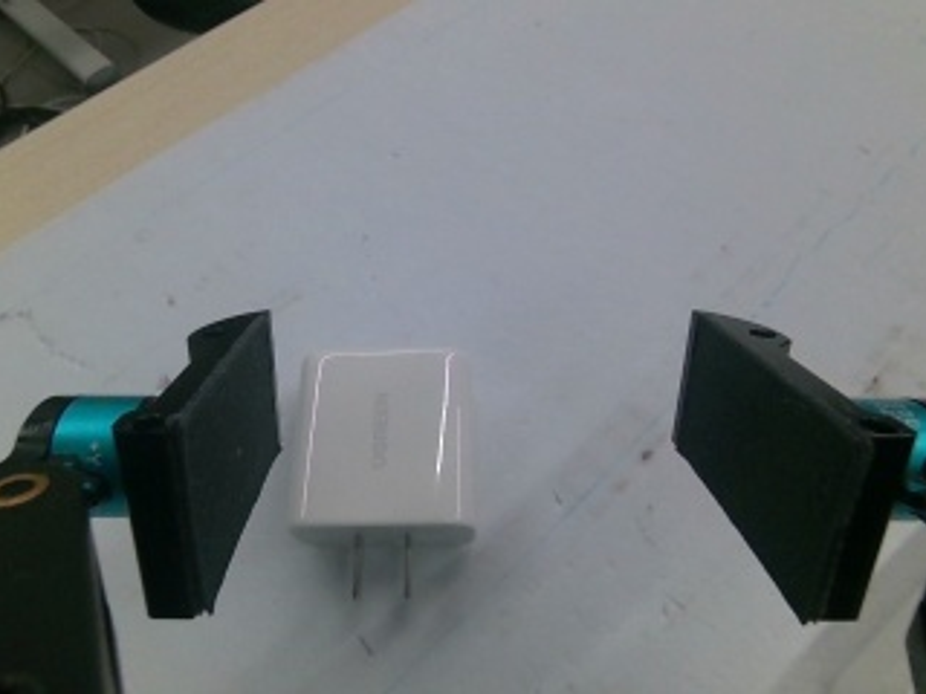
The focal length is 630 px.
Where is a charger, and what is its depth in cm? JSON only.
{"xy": [383, 440], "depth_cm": 16.3}
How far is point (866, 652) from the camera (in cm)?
15.8
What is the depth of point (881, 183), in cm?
23.0
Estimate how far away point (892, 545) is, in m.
0.170
